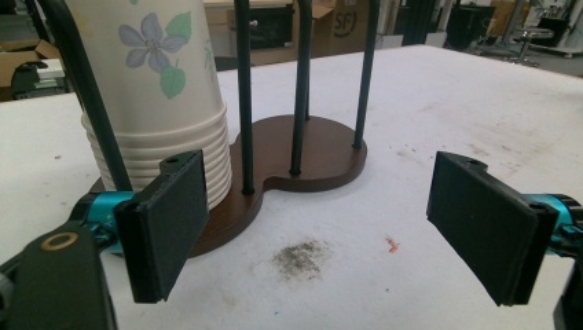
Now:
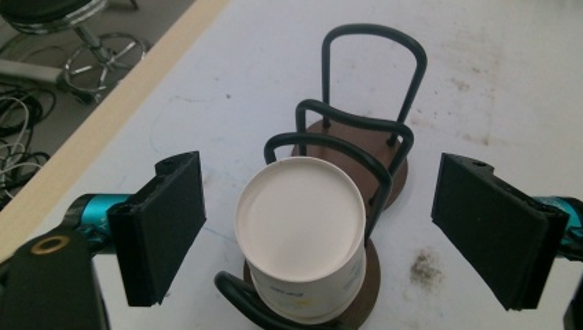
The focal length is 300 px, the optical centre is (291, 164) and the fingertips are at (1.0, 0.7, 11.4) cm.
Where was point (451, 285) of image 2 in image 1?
[320, 291]
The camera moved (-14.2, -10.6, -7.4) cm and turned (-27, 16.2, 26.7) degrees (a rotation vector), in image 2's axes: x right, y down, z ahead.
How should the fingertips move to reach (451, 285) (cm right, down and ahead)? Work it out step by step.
Match in image 1: (320, 291)
Lens distortion: small
Corrected for the turn = (320, 291) rotated by (27, -16.2, -26.7) degrees = (256, 141)
Parallax in x = 256 - 451 = -195 px
Pixels from centre = 256 - 291 = -35 px
Depth = (focal length * move right - pixels from centre * move ahead) / parallax = (300 * (-14.2) - (-35) * (-7.4)) / (-195) = (-4260 - 259) / (-195) = -4519 / (-195) = 23.2 cm
Right of the camera = (x - centre x) * depth / focal length = (451 - 291) * 23.2 / 300 = 12.4 cm
Down from the camera = (y - centre y) * depth / focal length = (285 - 164) * 23.2 / 300 = 9.4 cm
Offset = (right, down, depth) - fingertips = (12.4, 9.4, 23.2) - (1.0, 0.7, 11.4) = (11.4, 8.7, 11.8) cm
Between the fingers? no
